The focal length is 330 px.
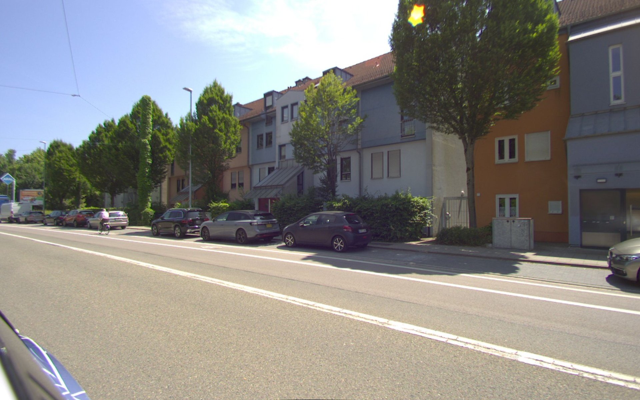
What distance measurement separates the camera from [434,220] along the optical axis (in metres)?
17.3

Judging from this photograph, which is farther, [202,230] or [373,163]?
[373,163]

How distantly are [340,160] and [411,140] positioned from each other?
17.1ft

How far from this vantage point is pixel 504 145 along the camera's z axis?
19647mm

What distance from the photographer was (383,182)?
63.8ft

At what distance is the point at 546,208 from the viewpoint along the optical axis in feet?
48.3

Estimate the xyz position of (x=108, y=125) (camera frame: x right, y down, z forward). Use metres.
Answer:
(-22.12, -7.66, 35.65)

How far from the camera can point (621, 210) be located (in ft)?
36.7

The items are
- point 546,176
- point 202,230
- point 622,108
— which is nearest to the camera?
point 622,108

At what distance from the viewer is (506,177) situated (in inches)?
623

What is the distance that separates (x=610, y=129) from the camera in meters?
11.5

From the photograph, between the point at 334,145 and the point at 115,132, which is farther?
the point at 115,132

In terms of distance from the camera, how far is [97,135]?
3496 centimetres

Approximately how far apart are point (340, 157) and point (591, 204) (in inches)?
517

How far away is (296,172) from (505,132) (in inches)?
475

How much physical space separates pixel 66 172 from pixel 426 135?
42.4 metres

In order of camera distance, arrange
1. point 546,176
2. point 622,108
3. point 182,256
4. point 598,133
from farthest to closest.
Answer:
point 546,176 > point 622,108 > point 598,133 > point 182,256

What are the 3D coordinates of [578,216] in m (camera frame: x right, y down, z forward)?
(9.48, 0.60, 11.97)

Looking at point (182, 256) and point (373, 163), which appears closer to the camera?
point (182, 256)

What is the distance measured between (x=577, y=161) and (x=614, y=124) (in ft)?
5.27

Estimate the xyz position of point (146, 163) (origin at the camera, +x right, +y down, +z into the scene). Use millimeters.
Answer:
(-15570, -3186, 30650)

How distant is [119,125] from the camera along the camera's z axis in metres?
36.4

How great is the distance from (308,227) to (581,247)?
9900mm
